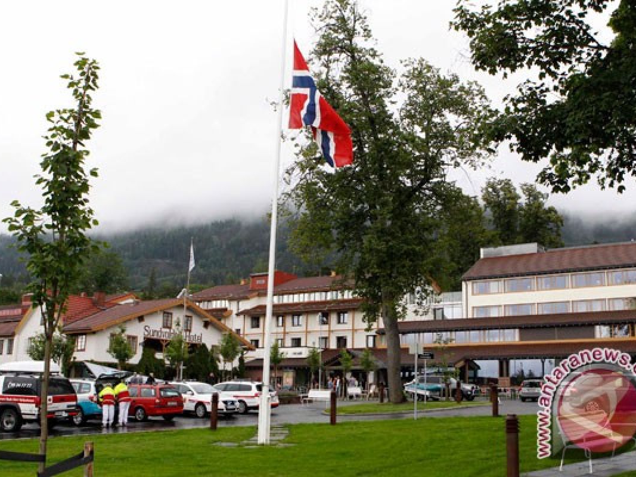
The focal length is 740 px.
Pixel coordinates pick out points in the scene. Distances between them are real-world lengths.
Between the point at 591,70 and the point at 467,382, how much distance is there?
4986 cm

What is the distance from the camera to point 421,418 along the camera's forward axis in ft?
81.7

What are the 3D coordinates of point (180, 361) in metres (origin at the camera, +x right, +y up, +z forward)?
(-10.02, -8.96, 53.82)

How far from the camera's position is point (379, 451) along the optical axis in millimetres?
16043

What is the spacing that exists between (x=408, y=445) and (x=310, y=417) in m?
14.1

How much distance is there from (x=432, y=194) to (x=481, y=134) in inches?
787

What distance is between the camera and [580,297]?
65.8 meters

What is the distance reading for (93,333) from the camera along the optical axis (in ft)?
193

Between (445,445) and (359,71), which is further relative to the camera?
(359,71)

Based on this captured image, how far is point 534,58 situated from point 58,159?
11.1 metres

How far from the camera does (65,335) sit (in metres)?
59.4

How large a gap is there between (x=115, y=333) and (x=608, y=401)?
51.5 m

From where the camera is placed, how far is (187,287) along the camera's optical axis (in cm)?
5735

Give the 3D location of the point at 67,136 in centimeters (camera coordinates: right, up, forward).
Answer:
(-327, 134, 961)

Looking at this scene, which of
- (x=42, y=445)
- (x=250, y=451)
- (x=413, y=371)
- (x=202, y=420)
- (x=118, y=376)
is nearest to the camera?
(x=42, y=445)

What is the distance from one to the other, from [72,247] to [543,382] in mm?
8624

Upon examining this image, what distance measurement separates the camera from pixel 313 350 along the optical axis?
68.4 metres

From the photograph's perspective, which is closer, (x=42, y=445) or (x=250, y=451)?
(x=42, y=445)

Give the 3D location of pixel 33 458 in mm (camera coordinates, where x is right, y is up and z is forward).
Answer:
(-2899, -2235, 7476)

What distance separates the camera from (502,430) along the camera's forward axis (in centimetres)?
1890

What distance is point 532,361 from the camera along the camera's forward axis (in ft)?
196

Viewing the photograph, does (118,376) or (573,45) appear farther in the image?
(118,376)

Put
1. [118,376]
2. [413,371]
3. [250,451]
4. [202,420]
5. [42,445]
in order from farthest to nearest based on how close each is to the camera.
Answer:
[413,371] → [118,376] → [202,420] → [250,451] → [42,445]
